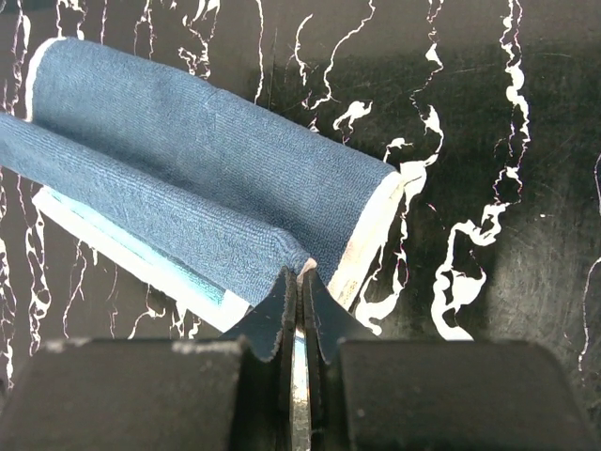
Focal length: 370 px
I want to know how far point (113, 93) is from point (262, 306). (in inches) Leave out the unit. 7.9
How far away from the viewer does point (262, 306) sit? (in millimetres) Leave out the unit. 101
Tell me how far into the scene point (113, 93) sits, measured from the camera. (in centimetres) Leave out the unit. 23.0
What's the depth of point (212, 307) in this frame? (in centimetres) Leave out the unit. 21.3
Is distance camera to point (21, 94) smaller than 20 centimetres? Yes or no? no
